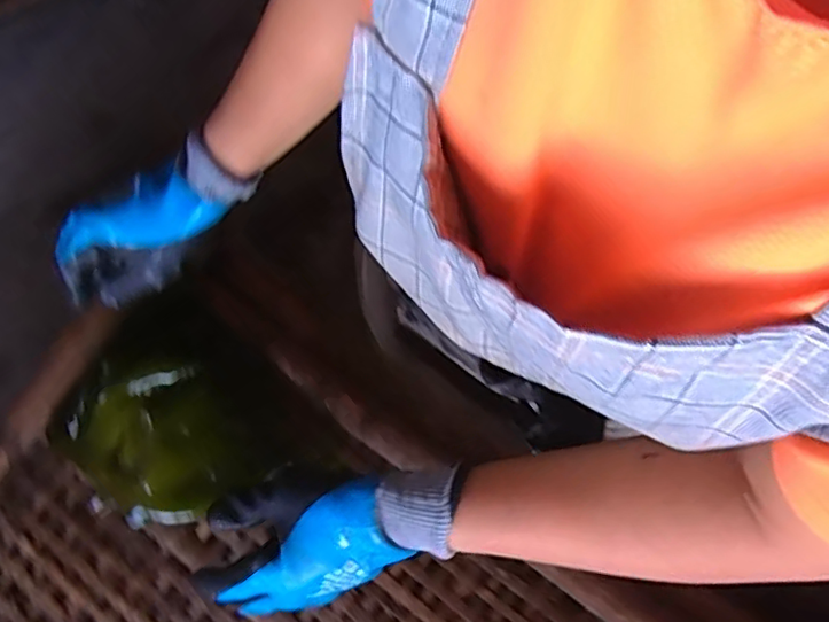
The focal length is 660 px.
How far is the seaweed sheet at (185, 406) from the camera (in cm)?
53.7
